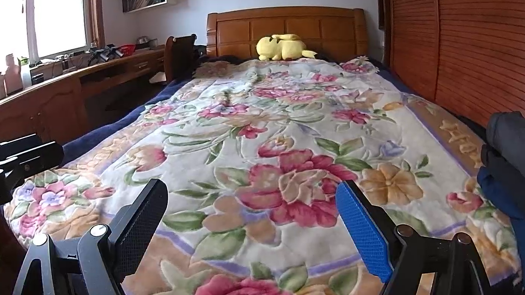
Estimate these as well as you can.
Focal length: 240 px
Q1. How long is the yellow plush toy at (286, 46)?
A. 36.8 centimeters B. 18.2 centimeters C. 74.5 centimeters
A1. A. 36.8 centimeters

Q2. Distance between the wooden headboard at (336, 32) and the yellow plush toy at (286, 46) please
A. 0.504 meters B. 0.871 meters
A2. A. 0.504 meters

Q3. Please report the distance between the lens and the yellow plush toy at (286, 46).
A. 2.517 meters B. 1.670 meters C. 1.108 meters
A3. B. 1.670 meters

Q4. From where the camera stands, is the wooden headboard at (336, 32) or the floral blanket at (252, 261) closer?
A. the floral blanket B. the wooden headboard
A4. A. the floral blanket

